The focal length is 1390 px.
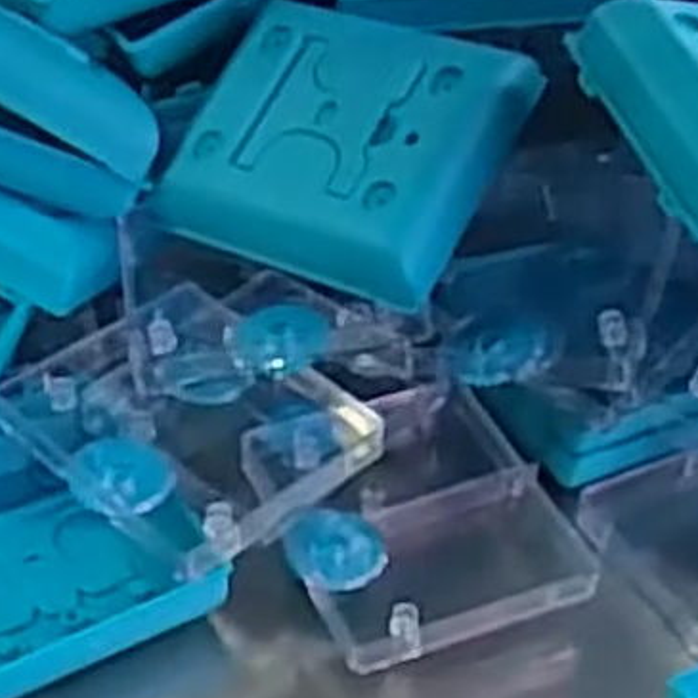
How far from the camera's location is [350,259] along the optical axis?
1.468 feet

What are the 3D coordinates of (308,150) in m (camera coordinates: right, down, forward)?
(-0.013, -0.064, 0.459)

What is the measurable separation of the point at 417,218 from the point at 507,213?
97 millimetres

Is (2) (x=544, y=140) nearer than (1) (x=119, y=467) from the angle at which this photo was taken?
No

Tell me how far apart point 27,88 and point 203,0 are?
9.3cm

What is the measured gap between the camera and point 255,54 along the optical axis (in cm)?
49.0

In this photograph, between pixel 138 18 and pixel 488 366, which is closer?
pixel 488 366

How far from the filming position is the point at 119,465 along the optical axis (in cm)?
43.6

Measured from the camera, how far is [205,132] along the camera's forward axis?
47.7 cm

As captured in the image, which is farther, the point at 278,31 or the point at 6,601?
the point at 278,31

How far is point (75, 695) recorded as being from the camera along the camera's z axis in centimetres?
42.8

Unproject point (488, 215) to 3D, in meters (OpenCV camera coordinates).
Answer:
(0.052, -0.050, 0.531)

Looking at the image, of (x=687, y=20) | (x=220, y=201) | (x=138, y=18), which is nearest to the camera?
(x=687, y=20)

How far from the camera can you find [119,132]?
467mm

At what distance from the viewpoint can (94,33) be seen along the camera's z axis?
1.677ft

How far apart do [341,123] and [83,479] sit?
0.142 meters

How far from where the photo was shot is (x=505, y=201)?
53.0cm

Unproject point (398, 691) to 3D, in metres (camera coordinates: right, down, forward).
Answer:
(0.016, 0.110, 0.444)

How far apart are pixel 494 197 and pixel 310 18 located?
0.320 feet

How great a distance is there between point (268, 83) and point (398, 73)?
47mm

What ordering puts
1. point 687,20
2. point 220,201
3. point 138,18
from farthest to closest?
point 138,18 → point 220,201 → point 687,20

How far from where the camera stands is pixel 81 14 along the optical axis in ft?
1.662

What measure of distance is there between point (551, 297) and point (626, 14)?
0.418 ft
